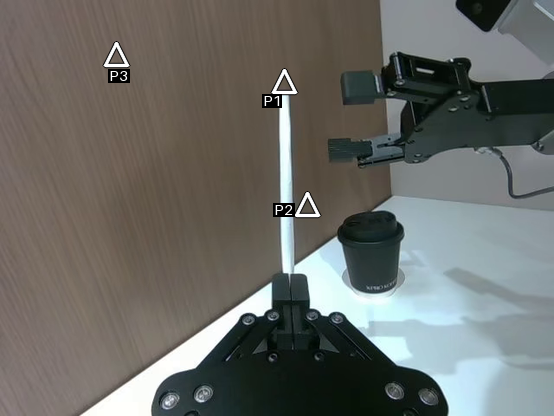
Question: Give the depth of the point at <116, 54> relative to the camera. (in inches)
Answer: 13.6 in

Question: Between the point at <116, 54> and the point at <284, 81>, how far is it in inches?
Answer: 10.2 in

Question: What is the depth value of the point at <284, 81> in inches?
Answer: 20.9 in

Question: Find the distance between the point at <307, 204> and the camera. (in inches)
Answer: 24.3 in

